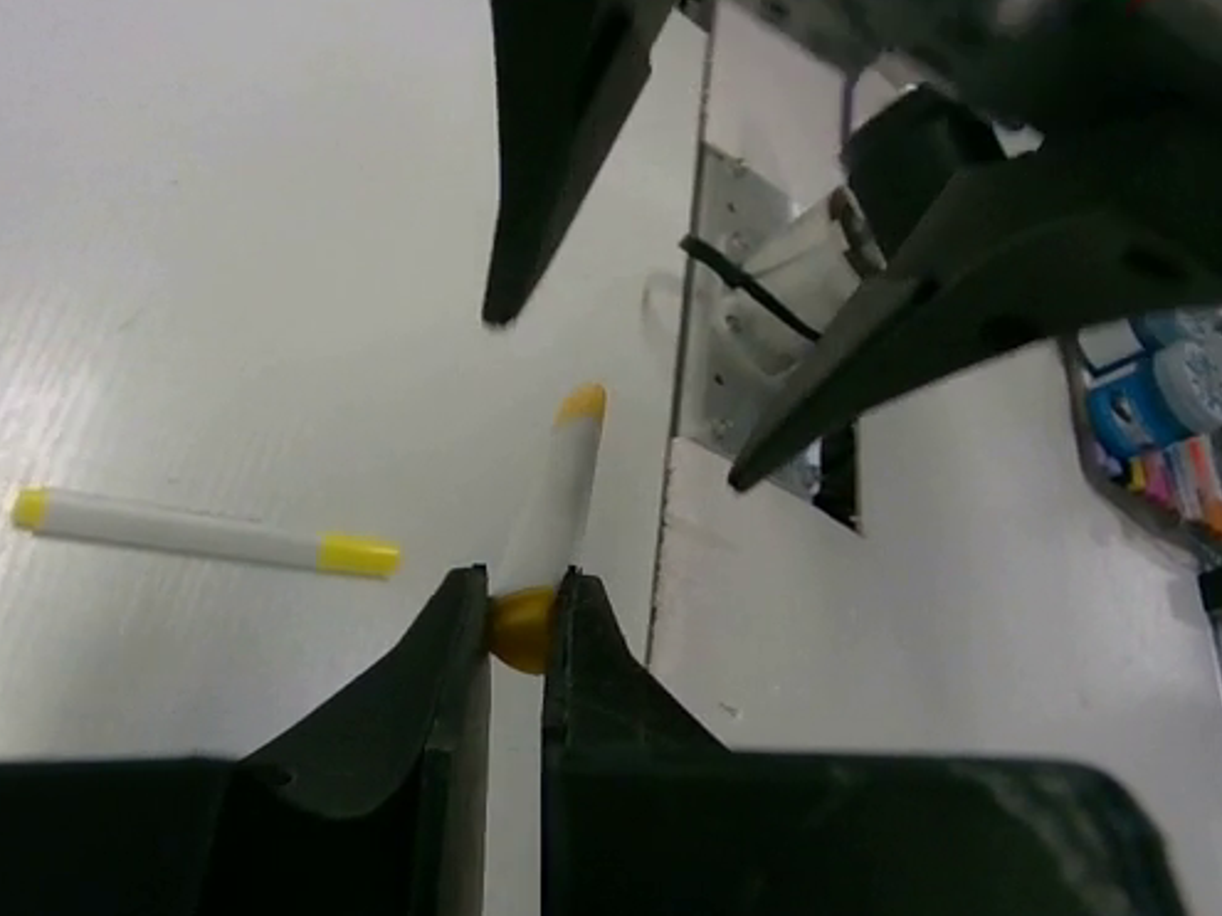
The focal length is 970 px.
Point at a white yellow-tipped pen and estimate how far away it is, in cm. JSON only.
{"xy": [45, 512], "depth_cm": 28.8}
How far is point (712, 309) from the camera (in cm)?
50.4
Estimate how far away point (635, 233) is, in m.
0.50
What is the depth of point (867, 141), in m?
0.41
